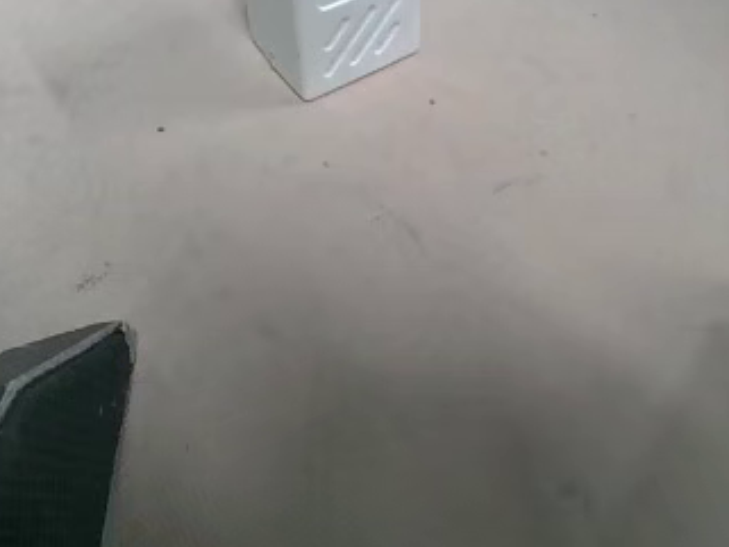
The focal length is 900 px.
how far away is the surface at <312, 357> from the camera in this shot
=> 105 millimetres.
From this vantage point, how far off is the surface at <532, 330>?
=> 105 millimetres.
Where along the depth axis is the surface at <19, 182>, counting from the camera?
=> 124 millimetres.
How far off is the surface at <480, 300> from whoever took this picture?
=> 108 millimetres.
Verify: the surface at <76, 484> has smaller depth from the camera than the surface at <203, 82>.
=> Yes.
